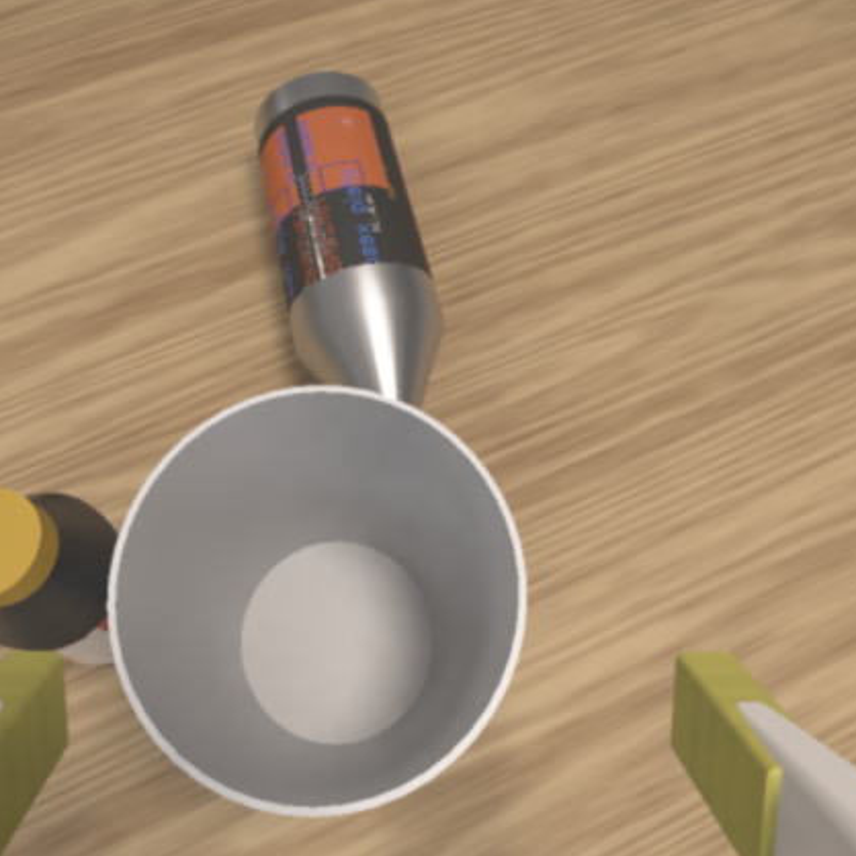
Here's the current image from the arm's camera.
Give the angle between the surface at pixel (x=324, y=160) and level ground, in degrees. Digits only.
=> 9
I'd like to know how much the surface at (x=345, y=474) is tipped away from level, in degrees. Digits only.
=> 87
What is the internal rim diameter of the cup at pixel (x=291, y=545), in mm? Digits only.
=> 93
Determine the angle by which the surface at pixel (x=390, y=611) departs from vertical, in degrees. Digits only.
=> 90
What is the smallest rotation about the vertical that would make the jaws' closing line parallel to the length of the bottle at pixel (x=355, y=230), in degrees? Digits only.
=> 78
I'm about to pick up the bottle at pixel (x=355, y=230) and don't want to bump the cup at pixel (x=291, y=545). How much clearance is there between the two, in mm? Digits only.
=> 18
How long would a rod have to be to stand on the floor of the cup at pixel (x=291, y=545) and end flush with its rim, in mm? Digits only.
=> 140
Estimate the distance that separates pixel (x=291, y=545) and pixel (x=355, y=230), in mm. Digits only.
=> 132
